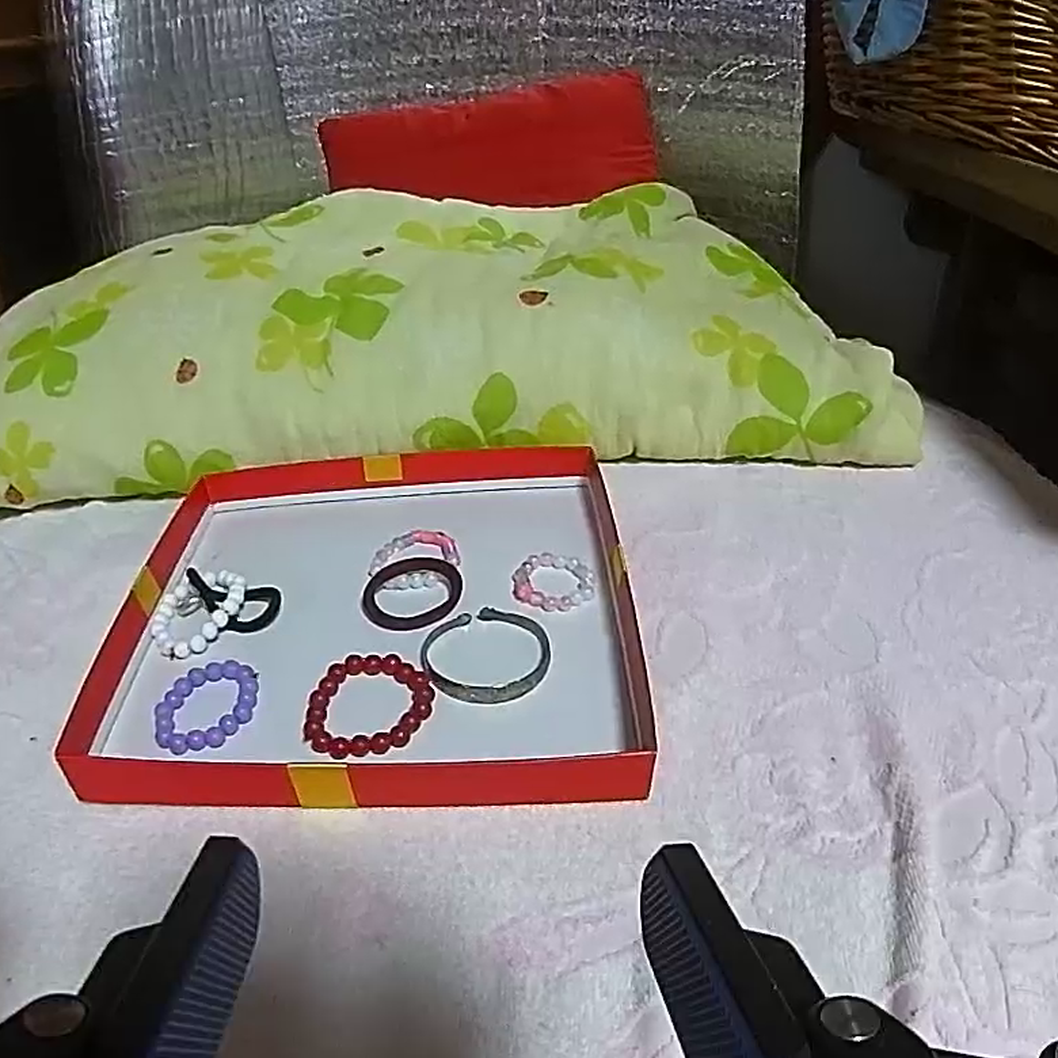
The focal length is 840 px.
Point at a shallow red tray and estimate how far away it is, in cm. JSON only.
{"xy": [360, 781], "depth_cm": 34.1}
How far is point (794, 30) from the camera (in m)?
0.75
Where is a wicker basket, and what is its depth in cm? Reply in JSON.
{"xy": [1027, 61], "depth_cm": 44.1}
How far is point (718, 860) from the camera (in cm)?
31.8
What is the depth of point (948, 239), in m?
0.91
